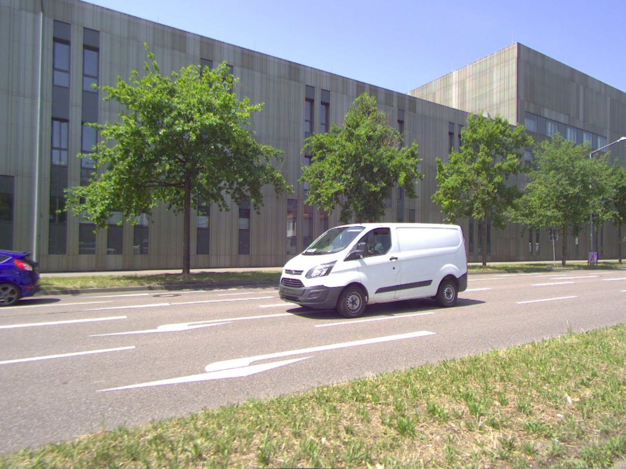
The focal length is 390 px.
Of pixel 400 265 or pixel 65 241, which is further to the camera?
pixel 65 241

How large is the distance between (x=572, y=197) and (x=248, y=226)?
2439 centimetres

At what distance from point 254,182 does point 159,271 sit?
6.38m

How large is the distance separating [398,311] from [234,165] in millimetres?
9496

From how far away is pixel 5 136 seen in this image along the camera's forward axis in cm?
1821

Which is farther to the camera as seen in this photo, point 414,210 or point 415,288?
point 414,210

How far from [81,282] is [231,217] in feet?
38.7

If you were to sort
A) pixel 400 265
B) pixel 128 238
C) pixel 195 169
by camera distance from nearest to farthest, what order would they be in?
pixel 400 265, pixel 195 169, pixel 128 238

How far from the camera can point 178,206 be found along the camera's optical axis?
19836mm

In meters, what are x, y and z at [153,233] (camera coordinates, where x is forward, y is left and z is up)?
(21.73, 9.07, 0.06)

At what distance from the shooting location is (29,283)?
389 inches

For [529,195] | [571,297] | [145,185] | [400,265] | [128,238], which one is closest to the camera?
[400,265]

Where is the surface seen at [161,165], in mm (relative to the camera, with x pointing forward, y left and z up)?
(13062, 5172, 2265)

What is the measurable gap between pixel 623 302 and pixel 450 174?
1826 centimetres

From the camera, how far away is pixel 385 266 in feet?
27.6

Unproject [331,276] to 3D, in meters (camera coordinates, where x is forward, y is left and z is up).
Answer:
(7.93, -0.37, -0.83)

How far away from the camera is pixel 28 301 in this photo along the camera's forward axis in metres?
9.89

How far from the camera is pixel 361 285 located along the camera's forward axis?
801 cm

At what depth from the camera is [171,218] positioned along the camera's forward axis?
72.9 ft

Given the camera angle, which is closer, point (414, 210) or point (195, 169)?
point (195, 169)

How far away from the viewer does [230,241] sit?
79.1 feet

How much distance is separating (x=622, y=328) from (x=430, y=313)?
3.09 metres

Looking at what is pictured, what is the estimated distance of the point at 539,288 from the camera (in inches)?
509
